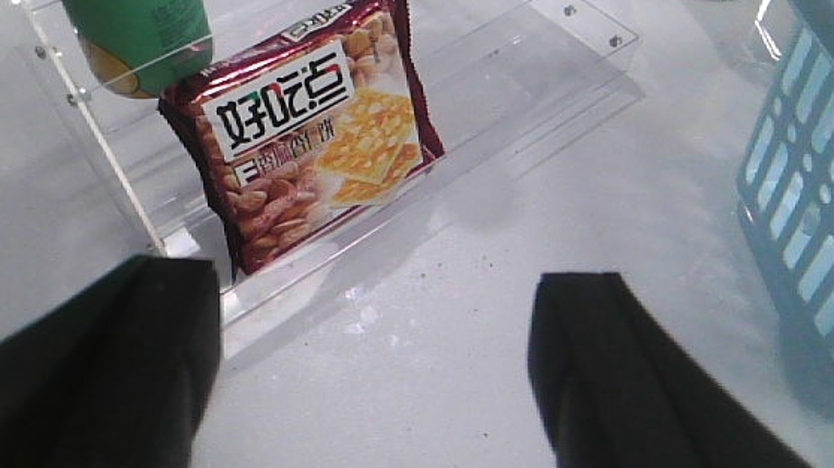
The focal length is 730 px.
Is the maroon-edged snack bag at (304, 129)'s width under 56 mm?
no
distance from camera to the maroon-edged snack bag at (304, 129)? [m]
0.385 m
